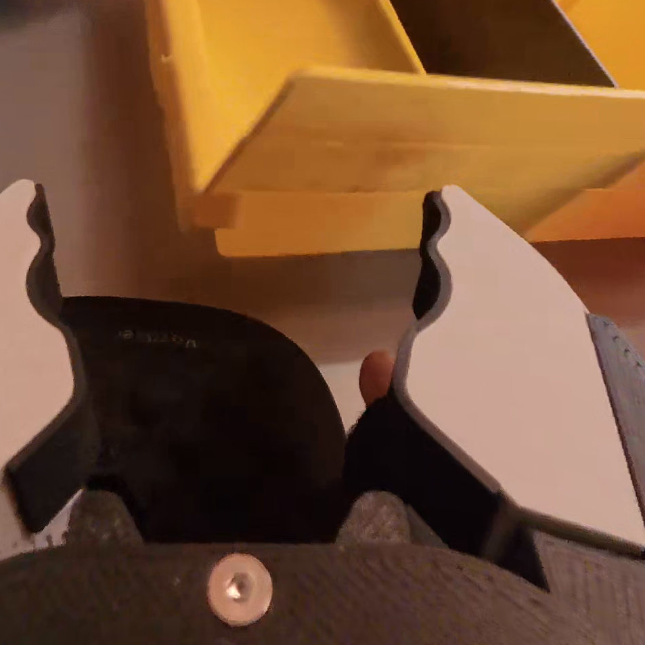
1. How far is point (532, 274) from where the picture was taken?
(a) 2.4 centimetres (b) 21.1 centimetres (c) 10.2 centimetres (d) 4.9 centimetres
(c)
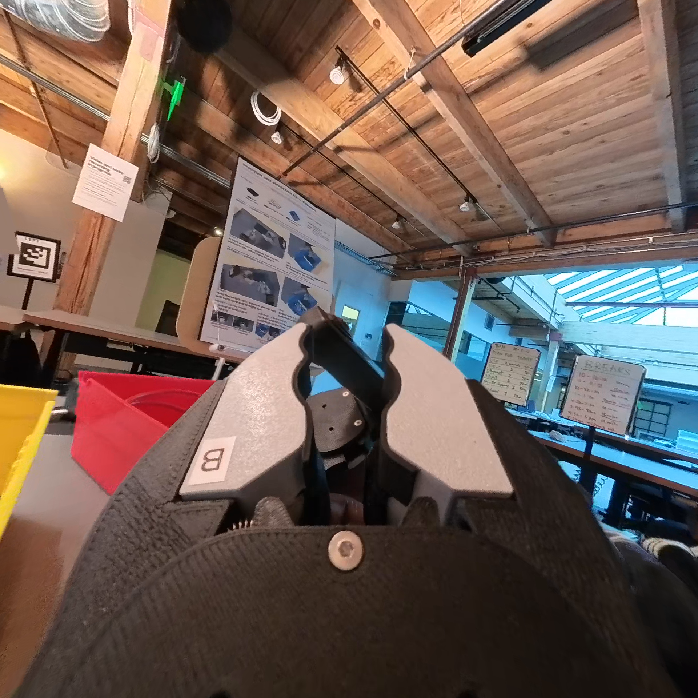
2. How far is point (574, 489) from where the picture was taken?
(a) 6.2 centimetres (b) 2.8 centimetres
(a)
